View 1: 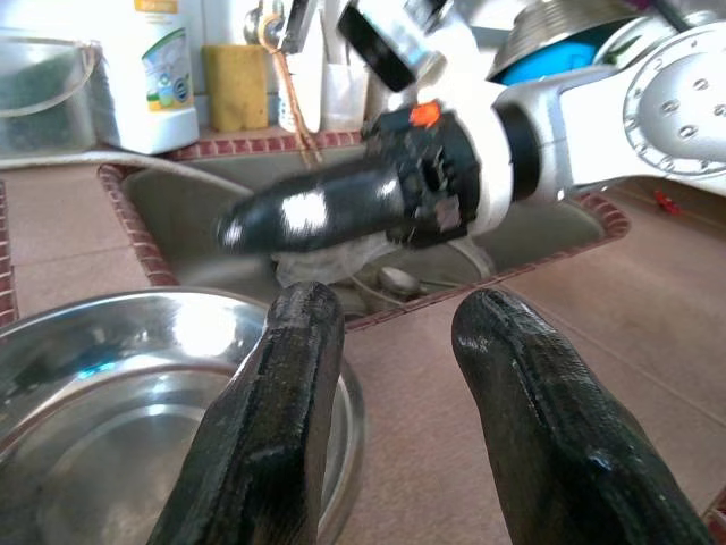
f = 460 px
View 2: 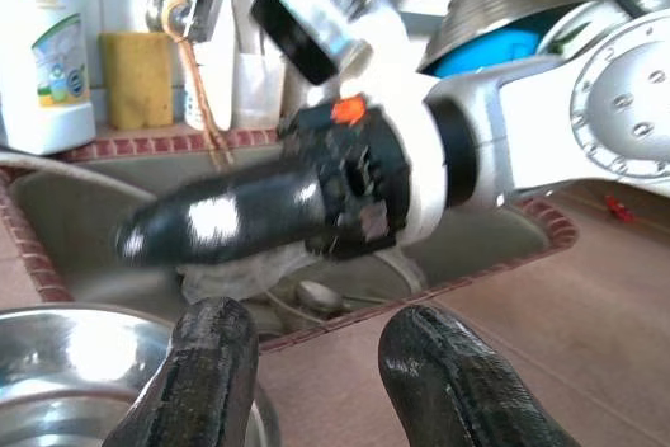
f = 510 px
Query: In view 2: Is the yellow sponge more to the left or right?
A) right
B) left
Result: B
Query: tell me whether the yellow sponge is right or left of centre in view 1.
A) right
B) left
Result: B
